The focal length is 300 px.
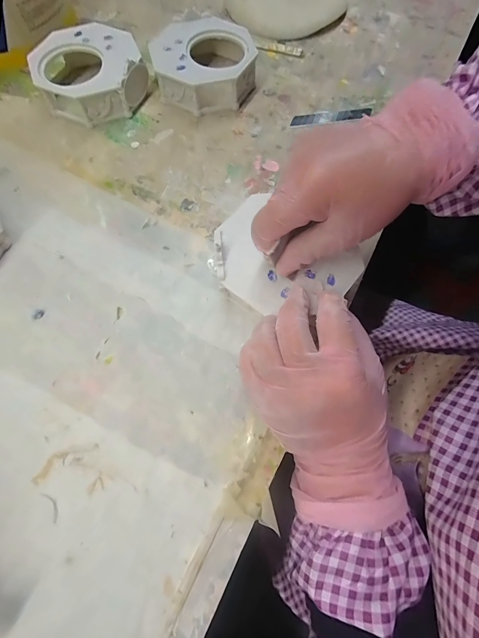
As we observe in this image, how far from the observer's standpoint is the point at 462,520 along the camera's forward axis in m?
0.160

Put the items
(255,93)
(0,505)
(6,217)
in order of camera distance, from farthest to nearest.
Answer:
1. (255,93)
2. (6,217)
3. (0,505)

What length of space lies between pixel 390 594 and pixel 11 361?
0.309 meters

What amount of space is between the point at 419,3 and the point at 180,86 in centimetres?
40.4

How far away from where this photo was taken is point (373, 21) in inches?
16.83

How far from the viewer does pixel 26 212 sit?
0.300 meters

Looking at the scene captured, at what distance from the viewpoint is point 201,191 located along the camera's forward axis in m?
0.312

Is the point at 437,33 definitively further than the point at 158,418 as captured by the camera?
Yes

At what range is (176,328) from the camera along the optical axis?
0.856 feet

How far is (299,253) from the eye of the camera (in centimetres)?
21.3

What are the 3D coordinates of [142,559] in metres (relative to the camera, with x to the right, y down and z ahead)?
(-0.065, 0.162, 0.203)

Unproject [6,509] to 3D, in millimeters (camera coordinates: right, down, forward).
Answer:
(-166, 136, 213)

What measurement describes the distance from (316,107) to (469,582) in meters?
0.435

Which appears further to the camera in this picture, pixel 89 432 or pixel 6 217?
pixel 6 217

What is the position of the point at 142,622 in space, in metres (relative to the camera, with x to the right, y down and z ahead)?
(-0.061, 0.193, 0.190)

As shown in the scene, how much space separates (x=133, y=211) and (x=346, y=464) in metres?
0.290

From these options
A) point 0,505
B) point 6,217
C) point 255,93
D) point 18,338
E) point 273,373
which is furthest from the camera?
point 255,93

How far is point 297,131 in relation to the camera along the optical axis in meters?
0.343

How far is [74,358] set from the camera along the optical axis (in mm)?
252

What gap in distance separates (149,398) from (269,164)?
267 mm

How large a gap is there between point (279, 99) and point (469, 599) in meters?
0.462

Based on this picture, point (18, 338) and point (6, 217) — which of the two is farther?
point (6, 217)

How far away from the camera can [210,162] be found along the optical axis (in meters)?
0.327
